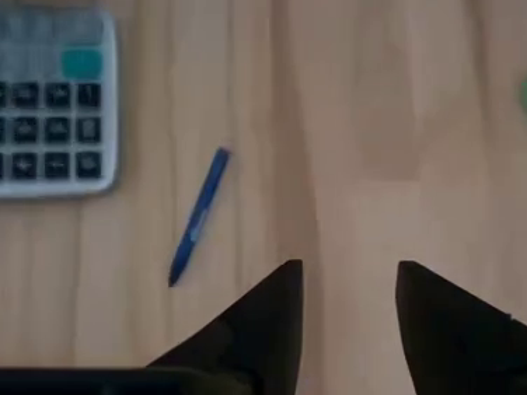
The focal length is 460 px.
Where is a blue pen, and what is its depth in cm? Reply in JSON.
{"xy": [222, 156], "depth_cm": 27.9}
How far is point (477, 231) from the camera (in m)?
0.287
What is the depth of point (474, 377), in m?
0.068
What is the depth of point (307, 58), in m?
0.299
